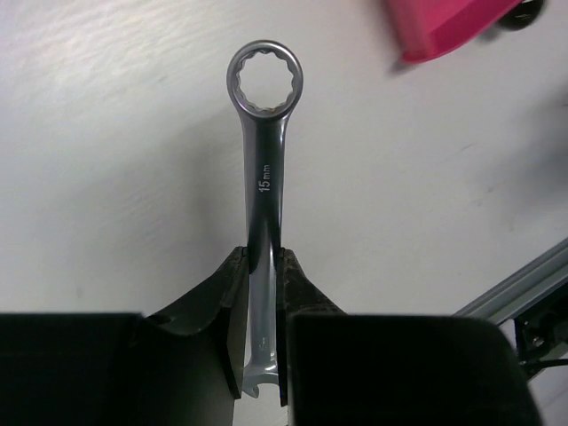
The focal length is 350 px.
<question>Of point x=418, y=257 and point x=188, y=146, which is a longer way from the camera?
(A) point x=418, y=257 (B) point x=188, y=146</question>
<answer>A</answer>
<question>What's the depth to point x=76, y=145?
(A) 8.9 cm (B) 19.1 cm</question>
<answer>B</answer>
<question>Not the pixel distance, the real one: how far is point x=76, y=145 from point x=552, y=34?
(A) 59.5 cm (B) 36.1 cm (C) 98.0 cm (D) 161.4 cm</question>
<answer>B</answer>
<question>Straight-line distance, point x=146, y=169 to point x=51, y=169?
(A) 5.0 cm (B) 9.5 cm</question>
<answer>A</answer>
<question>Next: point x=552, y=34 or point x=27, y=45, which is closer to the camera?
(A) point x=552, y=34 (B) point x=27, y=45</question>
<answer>B</answer>
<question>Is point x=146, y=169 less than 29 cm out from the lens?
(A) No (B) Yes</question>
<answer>B</answer>
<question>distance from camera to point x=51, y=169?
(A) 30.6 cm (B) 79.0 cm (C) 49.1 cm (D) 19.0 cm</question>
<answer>D</answer>
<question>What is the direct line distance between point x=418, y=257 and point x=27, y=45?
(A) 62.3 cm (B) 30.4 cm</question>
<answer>B</answer>
